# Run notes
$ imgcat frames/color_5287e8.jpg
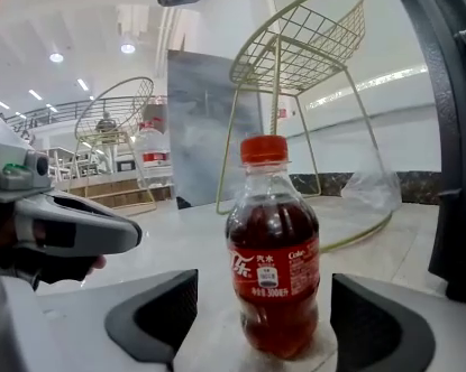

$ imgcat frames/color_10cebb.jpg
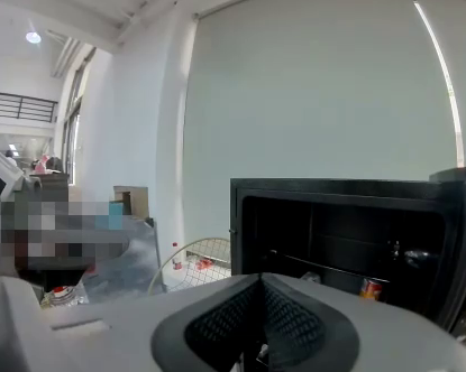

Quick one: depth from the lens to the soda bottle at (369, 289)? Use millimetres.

323 millimetres

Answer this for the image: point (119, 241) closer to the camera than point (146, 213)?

Yes

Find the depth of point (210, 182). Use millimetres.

1152 millimetres

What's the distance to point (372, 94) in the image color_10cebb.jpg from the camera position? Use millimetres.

632 millimetres

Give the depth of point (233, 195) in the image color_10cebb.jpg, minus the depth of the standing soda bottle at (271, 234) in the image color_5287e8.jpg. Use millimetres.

271 millimetres

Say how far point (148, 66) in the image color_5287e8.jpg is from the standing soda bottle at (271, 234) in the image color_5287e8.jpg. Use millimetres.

5771 millimetres

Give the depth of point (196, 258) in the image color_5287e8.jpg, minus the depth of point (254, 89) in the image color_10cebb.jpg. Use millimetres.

-687 millimetres

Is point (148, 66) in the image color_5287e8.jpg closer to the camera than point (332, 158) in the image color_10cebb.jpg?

No

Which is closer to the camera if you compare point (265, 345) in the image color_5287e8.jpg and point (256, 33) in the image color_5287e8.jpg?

Point (265, 345) in the image color_5287e8.jpg

